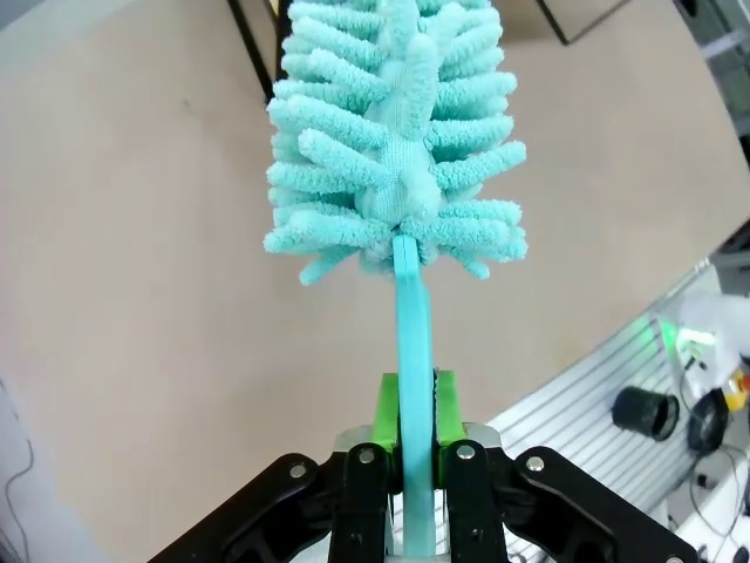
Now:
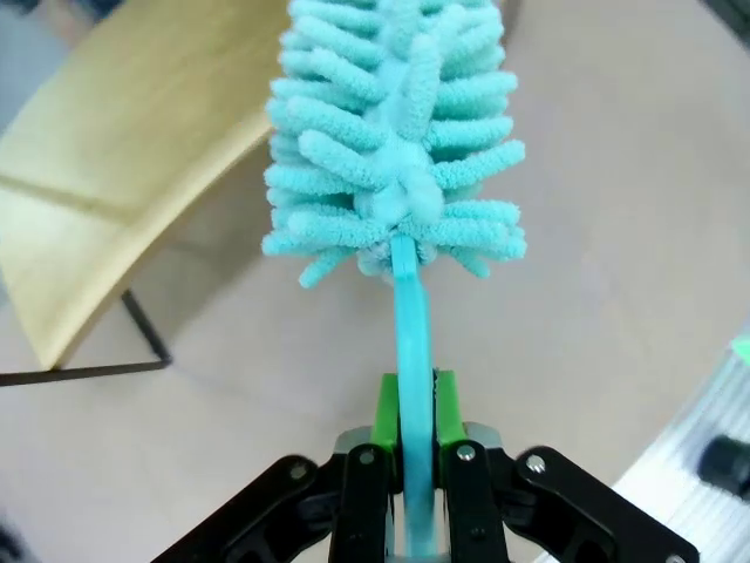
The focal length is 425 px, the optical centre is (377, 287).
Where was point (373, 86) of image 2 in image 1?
moved
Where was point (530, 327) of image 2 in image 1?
[560, 205]
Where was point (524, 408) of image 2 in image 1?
[545, 259]
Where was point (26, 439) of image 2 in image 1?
[51, 163]
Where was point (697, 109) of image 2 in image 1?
[688, 134]
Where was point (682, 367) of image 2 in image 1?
[642, 284]
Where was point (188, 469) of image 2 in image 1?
[260, 221]
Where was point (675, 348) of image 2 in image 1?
[640, 269]
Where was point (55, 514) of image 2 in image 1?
[48, 255]
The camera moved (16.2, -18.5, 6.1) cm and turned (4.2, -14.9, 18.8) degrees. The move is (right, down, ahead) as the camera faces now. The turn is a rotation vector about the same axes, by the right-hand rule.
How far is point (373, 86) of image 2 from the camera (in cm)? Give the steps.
Match in image 1: it moved, so can't triangulate
Depth ~ 9.8 cm
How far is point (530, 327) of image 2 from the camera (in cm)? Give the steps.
Match in image 1: (560, 205)
Lens distortion: too large to triangulate
Depth ~ 34.9 cm
